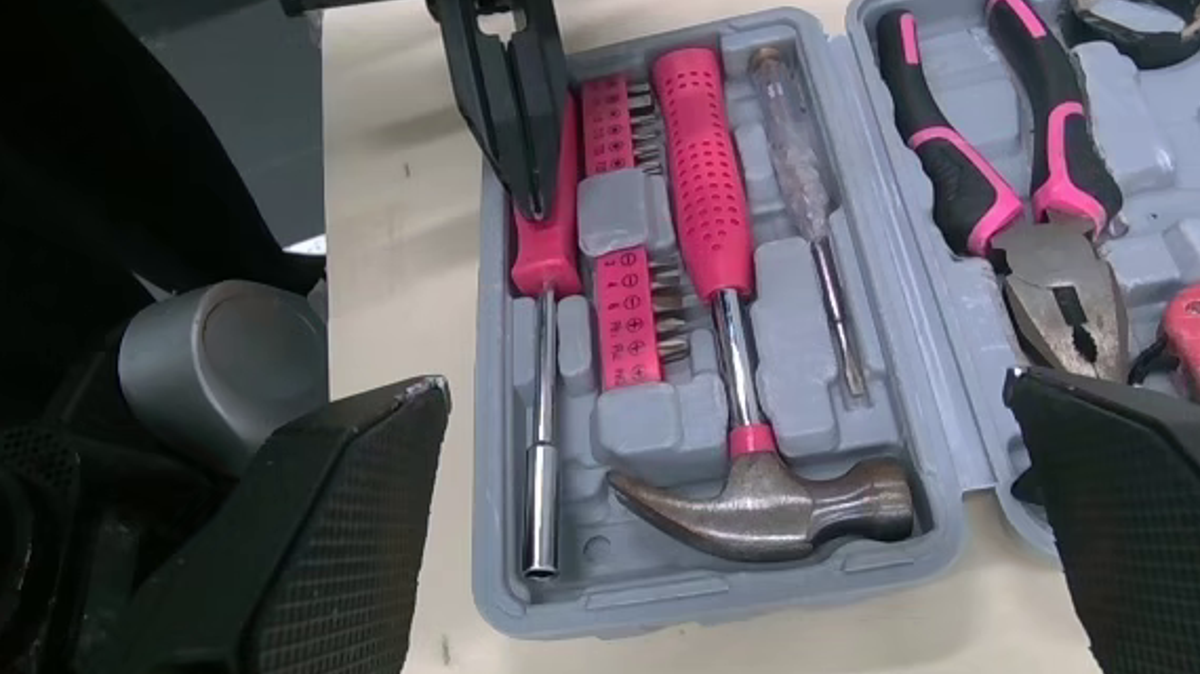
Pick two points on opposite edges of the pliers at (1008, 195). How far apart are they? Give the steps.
True size ≈ 4.9 cm
Edges: (935, 223), (1103, 160)
Size in the image = √((1103 - 935)² + (223 - 160)²) = 179 px
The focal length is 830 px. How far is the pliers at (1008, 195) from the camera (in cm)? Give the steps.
Depth = focal length · true size / size in the image = 830 · 4.9 / 179 = 22.7 cm
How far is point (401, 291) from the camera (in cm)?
27.2
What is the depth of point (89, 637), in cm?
24.7
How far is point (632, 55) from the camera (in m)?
0.285
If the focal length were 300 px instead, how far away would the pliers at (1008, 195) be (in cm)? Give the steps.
Depth = focal length · true size / size in the image = 300 · 4.9 / 179 = 8.2 cm
